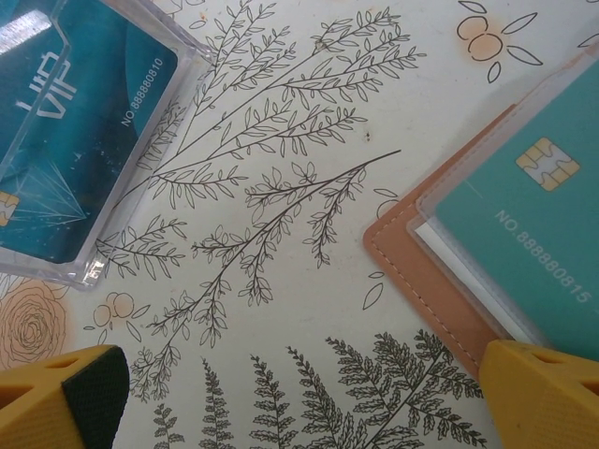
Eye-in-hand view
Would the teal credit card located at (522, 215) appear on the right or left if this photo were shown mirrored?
left

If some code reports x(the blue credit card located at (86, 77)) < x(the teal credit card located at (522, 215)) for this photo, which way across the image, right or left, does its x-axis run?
right

